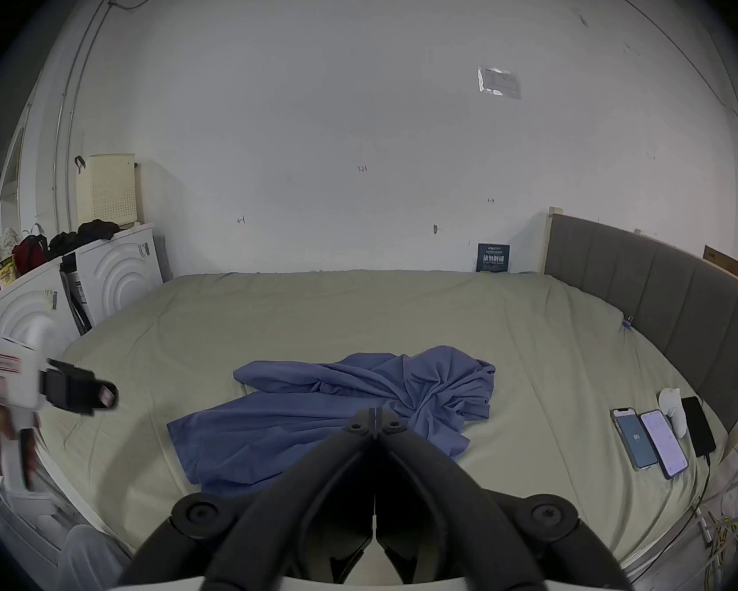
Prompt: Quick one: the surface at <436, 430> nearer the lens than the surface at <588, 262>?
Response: yes

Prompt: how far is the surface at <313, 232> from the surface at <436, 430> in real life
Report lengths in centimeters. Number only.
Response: 107.9

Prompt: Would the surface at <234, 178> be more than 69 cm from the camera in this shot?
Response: yes

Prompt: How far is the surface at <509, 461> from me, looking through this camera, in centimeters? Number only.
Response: 27.3

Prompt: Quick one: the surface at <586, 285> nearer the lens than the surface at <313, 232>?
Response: yes

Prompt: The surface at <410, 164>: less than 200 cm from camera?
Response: yes

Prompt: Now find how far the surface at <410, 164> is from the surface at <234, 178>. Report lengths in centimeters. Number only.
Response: 89.3

